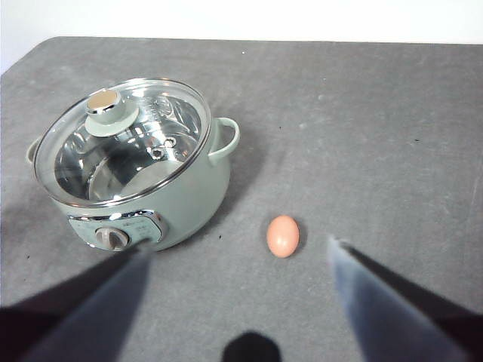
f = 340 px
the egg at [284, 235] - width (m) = 0.044
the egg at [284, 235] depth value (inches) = 17.2
